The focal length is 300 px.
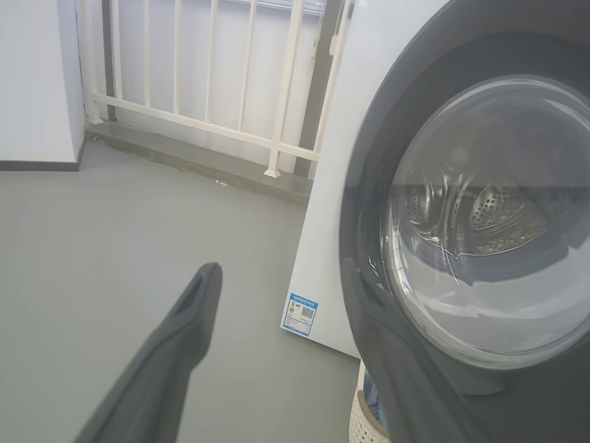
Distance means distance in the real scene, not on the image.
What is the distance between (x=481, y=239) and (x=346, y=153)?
0.932ft

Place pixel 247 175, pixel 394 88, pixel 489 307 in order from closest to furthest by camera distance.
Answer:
pixel 394 88 < pixel 489 307 < pixel 247 175

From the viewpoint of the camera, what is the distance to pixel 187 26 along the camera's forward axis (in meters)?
1.239

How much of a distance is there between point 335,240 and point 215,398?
0.370m

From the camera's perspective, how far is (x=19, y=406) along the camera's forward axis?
1.594 ft

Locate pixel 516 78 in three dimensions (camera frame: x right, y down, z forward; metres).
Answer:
(0.295, -0.190, 0.397)

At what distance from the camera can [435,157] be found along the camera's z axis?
1.627 ft

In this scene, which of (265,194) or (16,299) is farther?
(265,194)

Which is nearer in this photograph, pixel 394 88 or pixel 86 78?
pixel 394 88

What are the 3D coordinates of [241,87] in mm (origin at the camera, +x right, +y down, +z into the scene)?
(-233, -577, 1294)

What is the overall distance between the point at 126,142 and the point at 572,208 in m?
1.654

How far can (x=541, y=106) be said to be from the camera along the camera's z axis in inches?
16.21

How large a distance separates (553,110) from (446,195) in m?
0.187

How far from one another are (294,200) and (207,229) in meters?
0.419

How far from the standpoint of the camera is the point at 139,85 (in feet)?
4.690

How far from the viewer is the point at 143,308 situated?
28.56 inches

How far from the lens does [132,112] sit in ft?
5.003

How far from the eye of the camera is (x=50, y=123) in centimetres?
117.9

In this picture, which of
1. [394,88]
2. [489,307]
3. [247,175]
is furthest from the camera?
[247,175]

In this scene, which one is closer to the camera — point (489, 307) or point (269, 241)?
point (489, 307)

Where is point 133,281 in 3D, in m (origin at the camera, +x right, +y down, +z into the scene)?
(-0.426, 0.157, 0.794)

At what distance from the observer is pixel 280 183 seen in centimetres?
135.9

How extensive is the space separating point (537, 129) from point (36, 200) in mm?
1414
